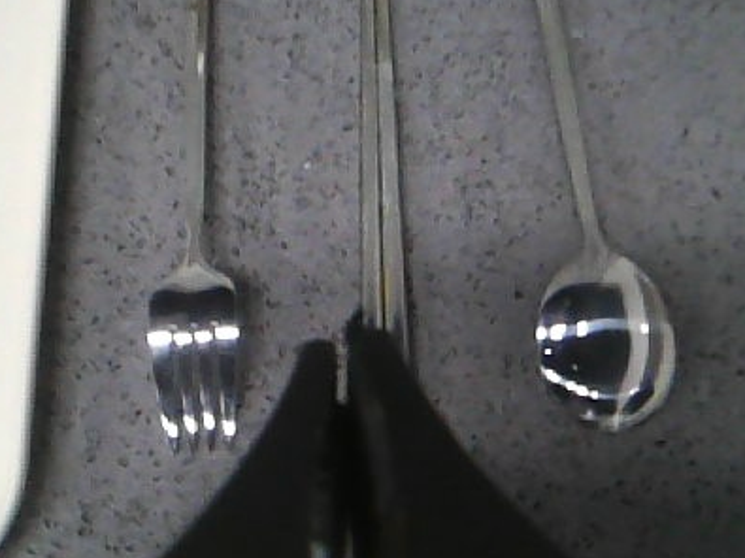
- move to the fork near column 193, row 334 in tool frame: Left 4.1 centimeters; down 6.3 centimeters; forward 11.8 centimeters.
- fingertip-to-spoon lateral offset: Right 7.1 centimeters.
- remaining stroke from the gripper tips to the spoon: 12.3 centimeters.
